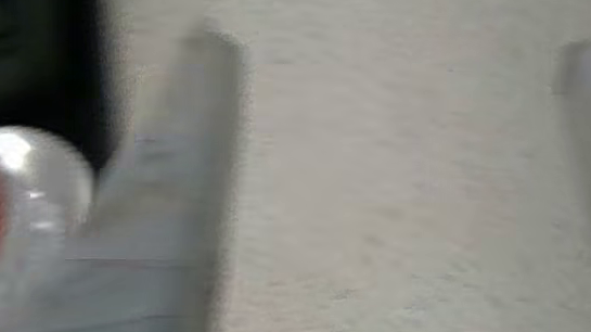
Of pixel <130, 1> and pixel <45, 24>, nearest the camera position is pixel <45, 24>.
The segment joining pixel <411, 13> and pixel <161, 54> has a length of 13 centimetres.
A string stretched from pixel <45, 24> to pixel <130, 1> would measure 7 centimetres.
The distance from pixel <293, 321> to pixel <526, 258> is 11 centimetres.
